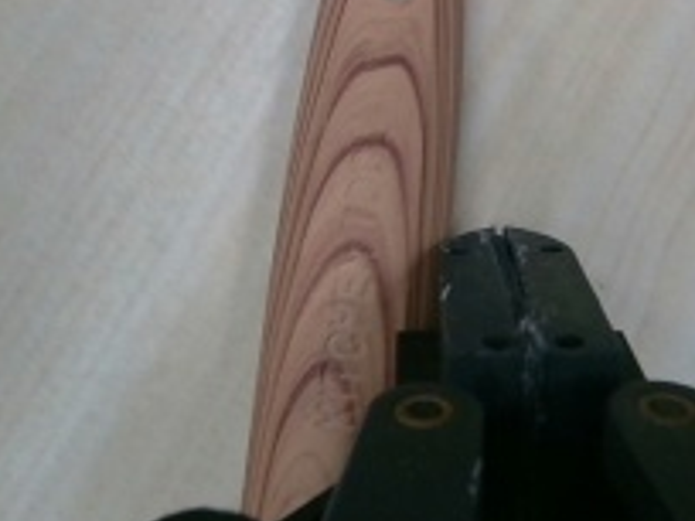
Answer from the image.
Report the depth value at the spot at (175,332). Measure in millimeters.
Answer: Approx. 116 mm.
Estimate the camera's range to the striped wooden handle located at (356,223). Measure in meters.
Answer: Approx. 0.095 m.
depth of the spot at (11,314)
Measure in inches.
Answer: Approx. 4.6 in.
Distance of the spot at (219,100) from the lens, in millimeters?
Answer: Approx. 119 mm.
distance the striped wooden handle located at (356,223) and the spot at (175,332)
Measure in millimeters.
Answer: Approx. 38 mm.
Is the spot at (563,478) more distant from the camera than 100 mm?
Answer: No.
